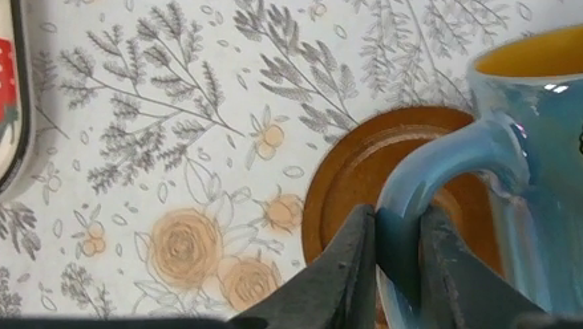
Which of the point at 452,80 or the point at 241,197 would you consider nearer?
the point at 452,80

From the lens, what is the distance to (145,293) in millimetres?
307

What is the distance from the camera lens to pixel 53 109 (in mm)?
340

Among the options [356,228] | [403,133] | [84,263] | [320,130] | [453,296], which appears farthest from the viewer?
[84,263]

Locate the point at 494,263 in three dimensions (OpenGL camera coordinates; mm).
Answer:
(88, -43, -239)

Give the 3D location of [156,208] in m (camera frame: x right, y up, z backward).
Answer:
(-0.067, -0.022, -0.310)

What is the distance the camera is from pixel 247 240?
29.0cm

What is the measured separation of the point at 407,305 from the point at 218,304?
0.562 feet

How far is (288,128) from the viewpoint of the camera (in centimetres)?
28.9

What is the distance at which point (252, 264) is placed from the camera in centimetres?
28.8

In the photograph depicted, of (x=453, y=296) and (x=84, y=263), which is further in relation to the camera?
(x=84, y=263)

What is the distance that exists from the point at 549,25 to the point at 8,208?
11.71 inches

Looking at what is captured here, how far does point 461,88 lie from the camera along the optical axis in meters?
0.260

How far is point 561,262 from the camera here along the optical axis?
14.3cm

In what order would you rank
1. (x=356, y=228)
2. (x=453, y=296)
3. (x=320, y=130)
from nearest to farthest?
(x=453, y=296) < (x=356, y=228) < (x=320, y=130)

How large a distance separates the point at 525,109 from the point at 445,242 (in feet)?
0.170

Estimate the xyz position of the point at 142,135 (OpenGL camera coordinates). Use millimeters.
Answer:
(-75, 15, -318)

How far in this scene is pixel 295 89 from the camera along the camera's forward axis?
0.952 ft

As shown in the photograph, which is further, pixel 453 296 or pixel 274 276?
pixel 274 276

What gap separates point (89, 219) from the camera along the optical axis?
0.324 meters

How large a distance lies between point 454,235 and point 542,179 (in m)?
0.040

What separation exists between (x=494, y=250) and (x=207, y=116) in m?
0.158

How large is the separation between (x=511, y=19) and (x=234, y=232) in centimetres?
16.9
